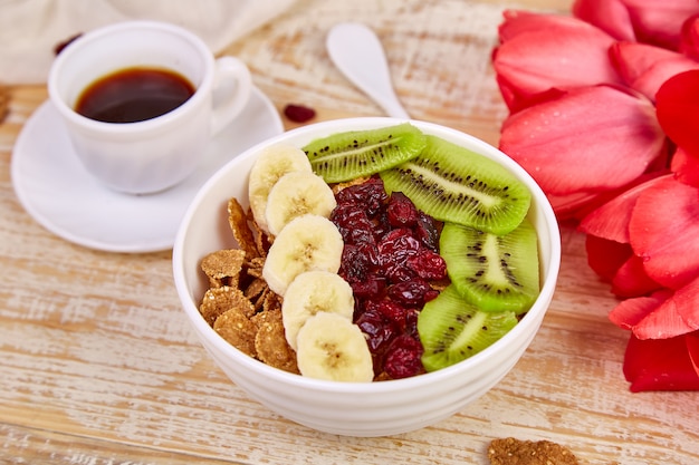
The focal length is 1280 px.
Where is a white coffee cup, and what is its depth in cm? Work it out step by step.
Pixel: (155, 135)
Opposite edges: (59, 110), (249, 95)
Size in pixels = sqrt((249 - 59)^2 + (110 - 95)^2) = 191 px
Actual size: about 8.9 cm
Depth = focal length * actual size / size in pixels = 1280 * 8.9 / 191 = 59.6 cm
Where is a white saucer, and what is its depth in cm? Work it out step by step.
Pixel: (112, 209)
Opposite edges: (20, 200), (281, 131)
Size in pixels = sqrt((281 - 20)^2 + (200 - 131)^2) = 270 px
Actual size: about 12.8 cm
Depth = focal length * actual size / size in pixels = 1280 * 12.8 / 270 = 60.7 cm
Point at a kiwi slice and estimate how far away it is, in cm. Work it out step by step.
Pixel: (461, 187)
Opposite edges: (381, 173), (528, 209)
Size in pixels = sqrt((528 - 381)^2 + (209 - 173)^2) = 151 px
Actual size: about 6.0 cm
Depth = focal length * actual size / size in pixels = 1280 * 6.0 / 151 = 50.9 cm
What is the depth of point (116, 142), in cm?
57.1
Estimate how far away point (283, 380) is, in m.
0.448
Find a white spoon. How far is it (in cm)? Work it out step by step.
Pixel: (364, 64)
Opposite edges: (336, 25), (401, 117)
Size in pixels = sqrt((401 - 336)^2 + (117 - 25)^2) = 113 px
Actual size: about 5.9 cm
Depth = focal length * actual size / size in pixels = 1280 * 5.9 / 113 = 66.8 cm
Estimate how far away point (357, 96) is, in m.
0.653
